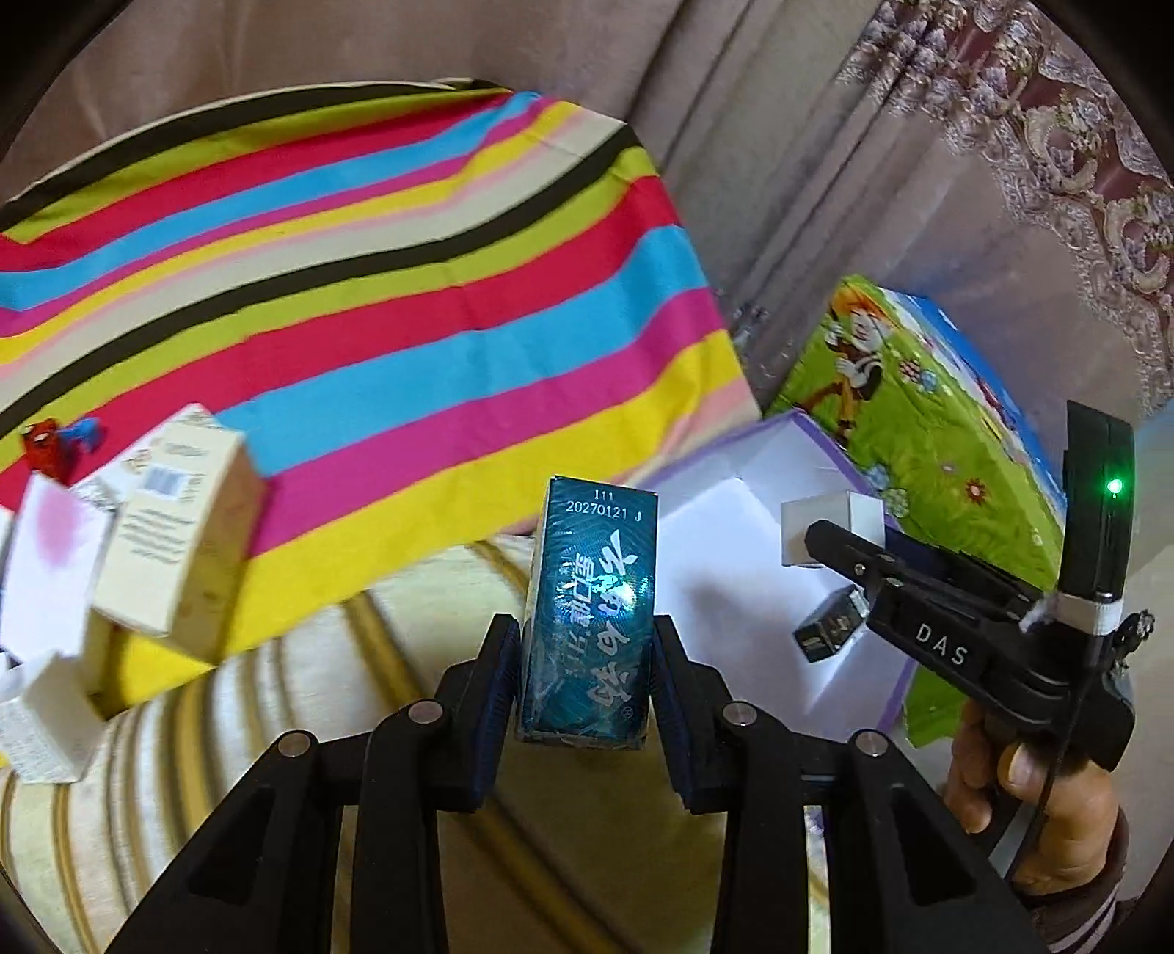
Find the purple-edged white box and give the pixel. <742, 586>
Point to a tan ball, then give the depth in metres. Not in this picture.
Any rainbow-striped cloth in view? Yes.
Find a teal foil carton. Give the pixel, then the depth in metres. <591, 612>, 0.104 m
